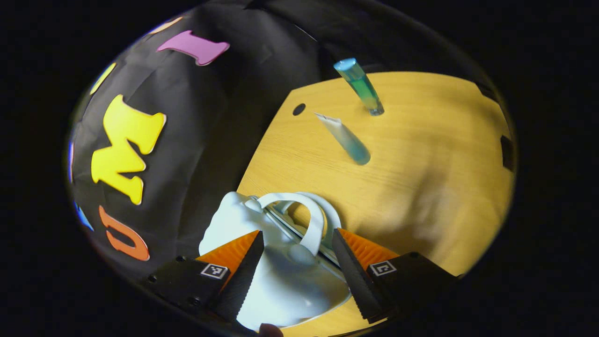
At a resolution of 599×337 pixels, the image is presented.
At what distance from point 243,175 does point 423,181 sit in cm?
54.3

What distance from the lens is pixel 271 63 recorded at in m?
0.434

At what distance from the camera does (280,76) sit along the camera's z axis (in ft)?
1.574

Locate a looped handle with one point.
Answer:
[309, 220]

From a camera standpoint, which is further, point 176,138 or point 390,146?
point 176,138

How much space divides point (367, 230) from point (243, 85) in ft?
1.939

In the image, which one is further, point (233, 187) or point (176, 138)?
point (233, 187)

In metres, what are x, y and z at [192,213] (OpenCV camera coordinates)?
(-0.405, 0.186, 0.433)

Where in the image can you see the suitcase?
(285, 280)

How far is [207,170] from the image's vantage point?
17.39 inches

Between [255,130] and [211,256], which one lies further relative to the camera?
[255,130]

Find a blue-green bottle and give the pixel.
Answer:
(360, 86)

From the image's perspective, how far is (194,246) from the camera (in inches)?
17.67

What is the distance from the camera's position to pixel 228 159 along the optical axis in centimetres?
48.0

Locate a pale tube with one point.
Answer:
[343,139]

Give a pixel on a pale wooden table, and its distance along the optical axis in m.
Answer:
[421, 154], 0.195 m

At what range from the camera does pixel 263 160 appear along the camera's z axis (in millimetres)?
488

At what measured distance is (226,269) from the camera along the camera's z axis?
0.206 feet

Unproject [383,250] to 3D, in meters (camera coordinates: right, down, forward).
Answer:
(0.066, 0.071, 0.086)

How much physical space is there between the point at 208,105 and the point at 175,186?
0.334m

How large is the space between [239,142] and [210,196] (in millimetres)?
250

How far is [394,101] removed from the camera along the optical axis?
0.854 feet
